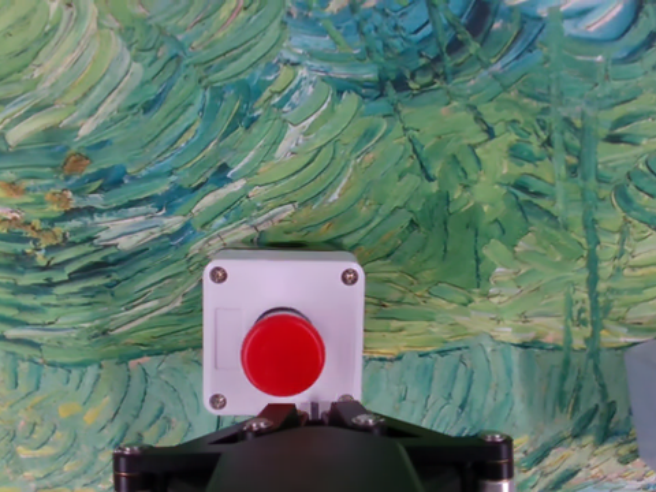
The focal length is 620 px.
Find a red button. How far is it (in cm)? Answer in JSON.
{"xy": [282, 347], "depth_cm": 25.4}
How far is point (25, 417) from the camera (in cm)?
35.1
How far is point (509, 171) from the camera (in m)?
0.34
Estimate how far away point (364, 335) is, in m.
0.35
